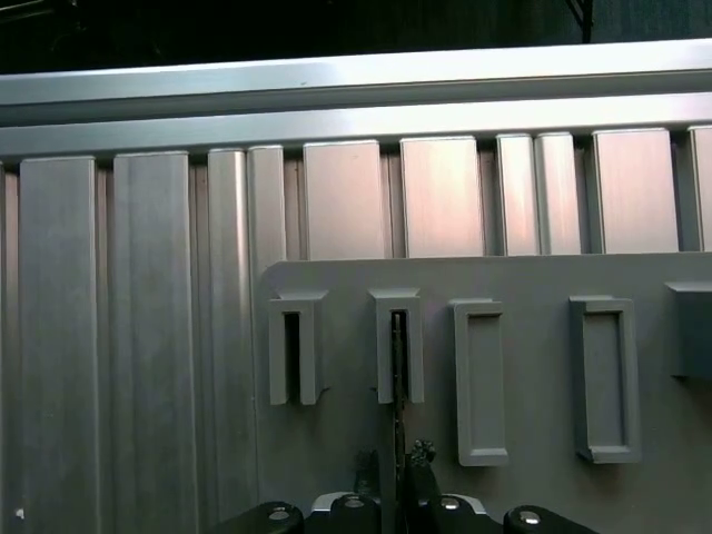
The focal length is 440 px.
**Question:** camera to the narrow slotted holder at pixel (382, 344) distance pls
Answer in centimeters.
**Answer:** ~15 cm.

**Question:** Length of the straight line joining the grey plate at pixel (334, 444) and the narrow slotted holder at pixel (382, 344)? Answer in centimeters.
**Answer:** ~5 cm.

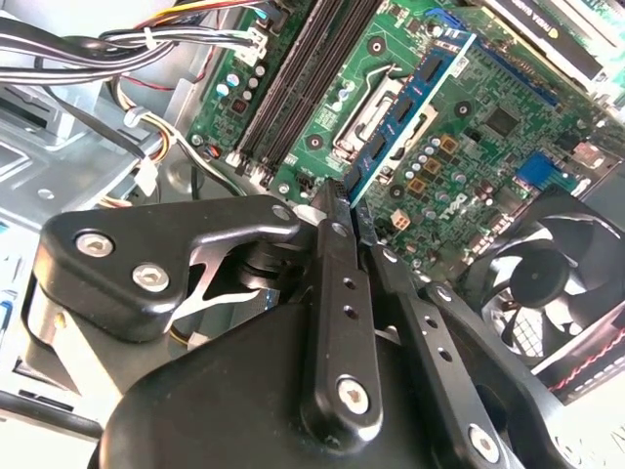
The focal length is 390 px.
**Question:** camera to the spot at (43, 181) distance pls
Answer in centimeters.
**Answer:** ~17 cm.

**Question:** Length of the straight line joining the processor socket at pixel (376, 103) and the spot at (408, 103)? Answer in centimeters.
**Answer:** ~12 cm.

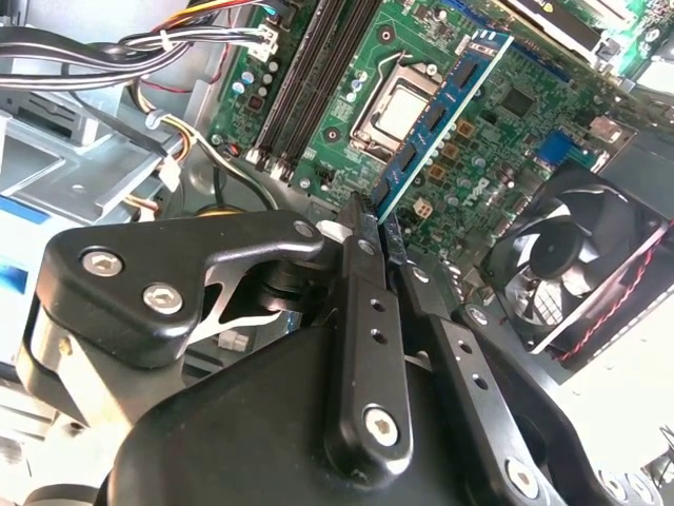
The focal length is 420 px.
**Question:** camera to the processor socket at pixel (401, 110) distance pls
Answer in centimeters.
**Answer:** ~29 cm.

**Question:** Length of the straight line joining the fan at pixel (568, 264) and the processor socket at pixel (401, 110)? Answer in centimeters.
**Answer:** ~15 cm.

